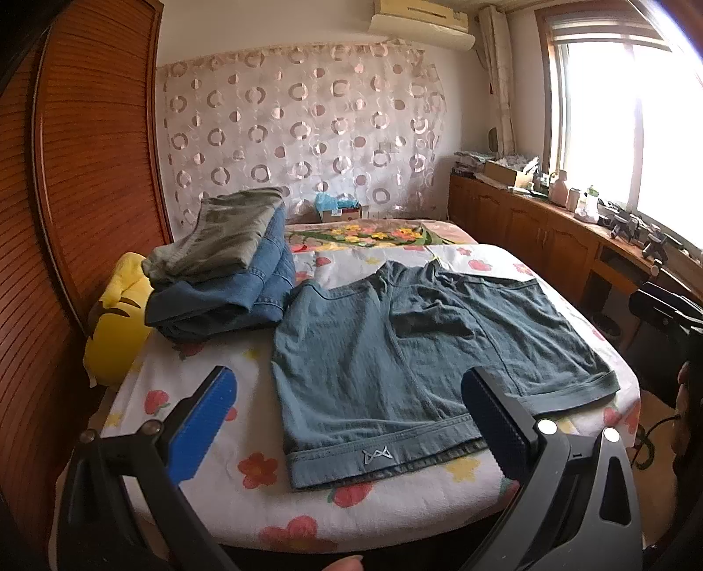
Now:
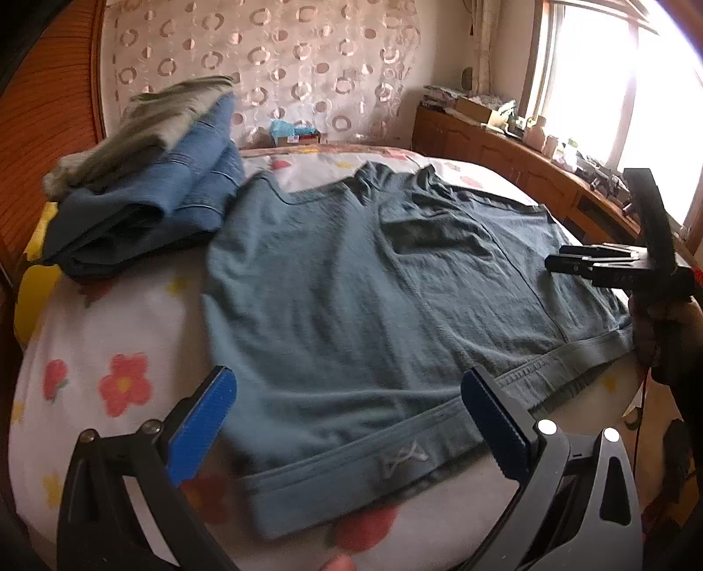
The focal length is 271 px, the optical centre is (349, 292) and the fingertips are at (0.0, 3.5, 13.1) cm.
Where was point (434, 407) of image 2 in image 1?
[402, 430]
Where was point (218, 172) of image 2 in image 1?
[277, 274]
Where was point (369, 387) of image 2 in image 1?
[365, 417]
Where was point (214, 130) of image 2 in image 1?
[273, 244]
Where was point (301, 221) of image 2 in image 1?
[336, 313]
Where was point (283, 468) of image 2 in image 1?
[312, 450]
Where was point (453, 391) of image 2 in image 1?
[417, 423]
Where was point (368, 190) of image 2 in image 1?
[385, 287]
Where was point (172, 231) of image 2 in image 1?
[250, 319]
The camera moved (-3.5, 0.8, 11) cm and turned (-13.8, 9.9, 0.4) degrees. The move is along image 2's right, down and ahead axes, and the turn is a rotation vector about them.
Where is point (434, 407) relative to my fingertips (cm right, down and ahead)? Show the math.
Match in image 1: (402, 430)
Lens distortion: large, but it has little effect on this depth
Without the rotation = (402, 430) rotated by (13.8, -9.9, -0.4) degrees = (353, 354)
Disparity in x = 353 - 434 = -81 px
Pixels from centre = 353 - 349 = 4 px
Depth = (focal length · move right - pixels from centre · move ahead) / disparity = (271 · (-3.5) - 4 · 11) / (-81) = (-948.5 - 44) / (-81) = -992.5 / (-81) = 12.3 cm
Right of the camera ≈ 4.3 cm
Down from the camera ≈ 5.8 cm
From the fingertips = (right, down, depth) - fingertips = (4.3, 5.8, 12.3) - (0.0, 3.5, 13.1) = (4.3, 2.3, -0.8) cm
Is that point where the fingertips would close? no
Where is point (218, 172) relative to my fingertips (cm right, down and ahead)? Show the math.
Match in image 1: (277, 274)
Lens distortion: too large to triangulate
Depth ≈ 22.0 cm
Right of the camera ≈ -12.6 cm
Down from the camera ≈ -11.5 cm
From the fingertips = (right, down, depth) - fingertips = (-12.6, -11.5, 22.0) - (0.0, 3.5, 13.1) = (-12.6, -15.0, 8.9) cm
Is that point where the fingertips would close? no
